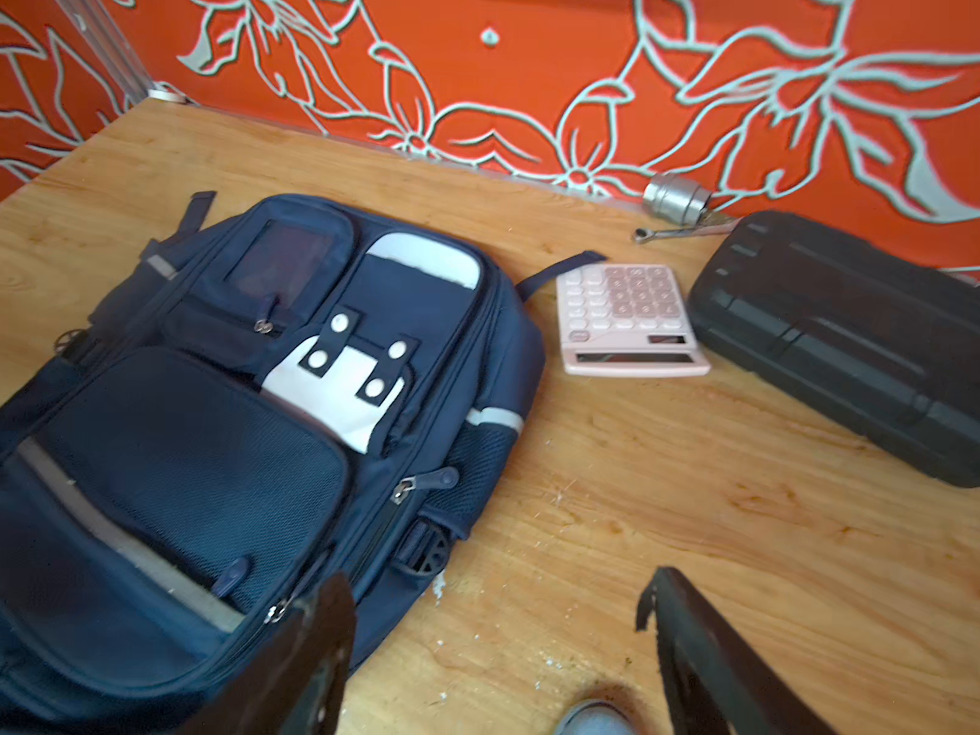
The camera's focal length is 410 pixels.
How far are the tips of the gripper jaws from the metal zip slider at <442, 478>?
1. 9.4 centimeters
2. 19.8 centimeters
2.
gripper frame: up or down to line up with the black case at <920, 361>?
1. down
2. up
1.
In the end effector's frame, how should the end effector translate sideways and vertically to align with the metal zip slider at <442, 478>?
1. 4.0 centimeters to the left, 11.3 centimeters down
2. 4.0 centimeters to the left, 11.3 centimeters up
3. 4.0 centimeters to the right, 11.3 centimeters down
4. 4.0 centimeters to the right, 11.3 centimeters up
1.
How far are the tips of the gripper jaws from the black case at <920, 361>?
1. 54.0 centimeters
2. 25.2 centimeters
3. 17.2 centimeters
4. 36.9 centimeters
4.
